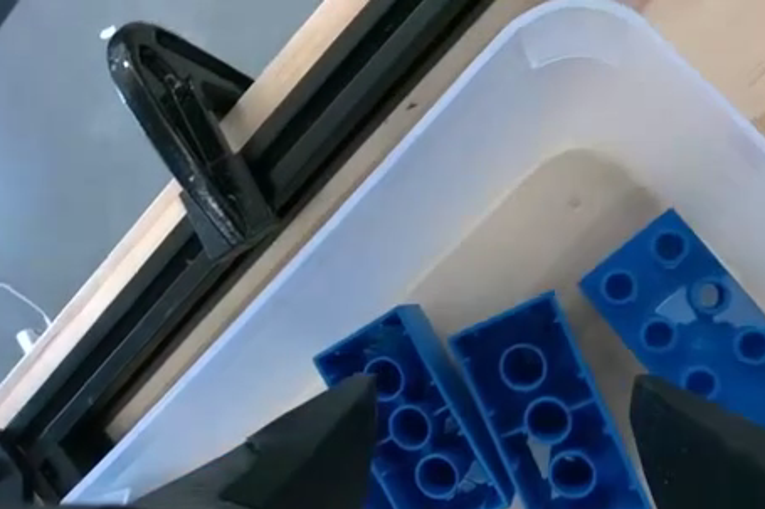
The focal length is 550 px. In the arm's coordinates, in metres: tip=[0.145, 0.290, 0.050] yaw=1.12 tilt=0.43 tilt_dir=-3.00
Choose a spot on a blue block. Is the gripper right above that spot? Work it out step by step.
Blue block: pixel (525, 372)
Going straight down, the gripper lands at: (540, 375)
Error right in the image ≈ -0.004 m
Error up in the image ≈ 0.001 m
Image right, in the arm's axes = (cos(yaw), sin(yaw)) = (cos(1.12), sin(1.12)) = (0.436, 0.900)
Image up, in the arm's axes = (-sin(yaw), cos(yaw)) = (-0.900, 0.436)
Move = error right * image right + error up * image up = -0.004 * (0.436, 0.900) + 0.001 * (-0.900, 0.436) = (-0.003, -0.003) m
Target = tip + move = (0.145, 0.290) + (-0.003, -0.003) = (0.142, 0.287) m
Distance to move = sqrt((-0.003)^2 + (-0.003)^2) = 0.004 m
Lined up (within 0.02 m)? 0.004 < 0.02, so yes
